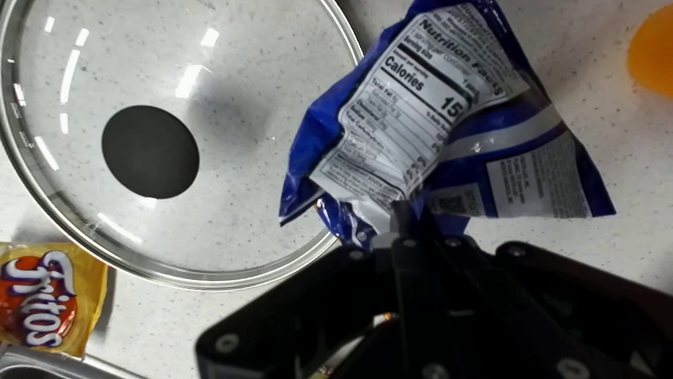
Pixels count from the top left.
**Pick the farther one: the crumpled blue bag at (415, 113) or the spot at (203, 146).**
The spot at (203, 146)

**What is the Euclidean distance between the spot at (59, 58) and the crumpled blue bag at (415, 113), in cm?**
26.7 centimeters

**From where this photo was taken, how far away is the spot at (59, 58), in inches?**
10.7 inches

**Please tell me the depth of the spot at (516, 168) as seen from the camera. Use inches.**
6.0 inches

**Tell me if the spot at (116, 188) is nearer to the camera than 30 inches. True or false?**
True

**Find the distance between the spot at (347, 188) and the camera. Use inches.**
6.3 inches

